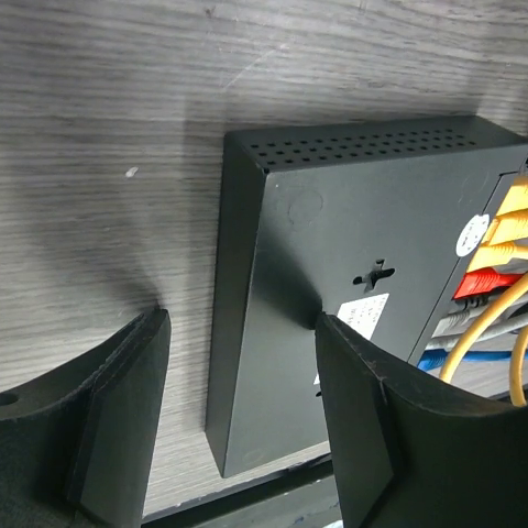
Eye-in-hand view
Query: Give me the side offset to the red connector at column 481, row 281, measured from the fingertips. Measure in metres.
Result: About 0.108m right, I think.
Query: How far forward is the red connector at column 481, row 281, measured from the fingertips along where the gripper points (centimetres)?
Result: Around 3.7cm to go.
